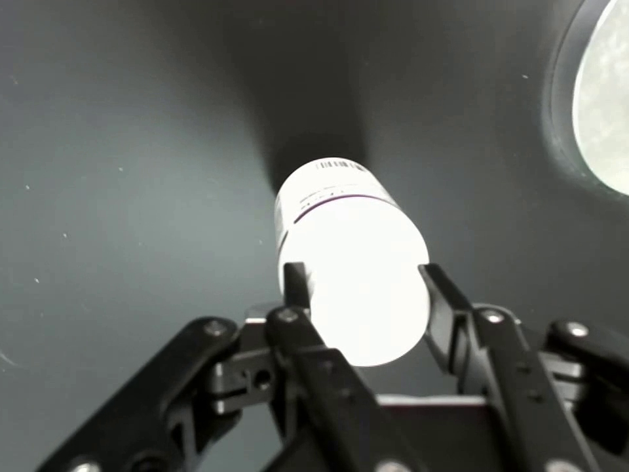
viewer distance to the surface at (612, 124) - 26.8 cm.
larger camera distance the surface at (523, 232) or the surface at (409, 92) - The surface at (523, 232).
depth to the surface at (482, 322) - 12.7 cm.
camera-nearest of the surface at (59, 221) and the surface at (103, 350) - The surface at (59, 221).
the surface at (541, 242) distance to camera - 32.2 cm.
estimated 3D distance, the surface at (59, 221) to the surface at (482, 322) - 22.6 cm.
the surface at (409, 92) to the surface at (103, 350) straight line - 24.0 cm.
